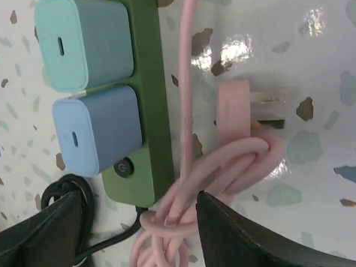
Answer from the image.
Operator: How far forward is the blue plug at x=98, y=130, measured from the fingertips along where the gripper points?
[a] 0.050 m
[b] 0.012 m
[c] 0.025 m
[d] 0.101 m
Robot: c
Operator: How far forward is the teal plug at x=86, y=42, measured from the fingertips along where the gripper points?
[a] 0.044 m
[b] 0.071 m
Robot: a
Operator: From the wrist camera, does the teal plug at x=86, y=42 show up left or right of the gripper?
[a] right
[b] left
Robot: b
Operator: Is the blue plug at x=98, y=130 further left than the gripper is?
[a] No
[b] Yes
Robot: b
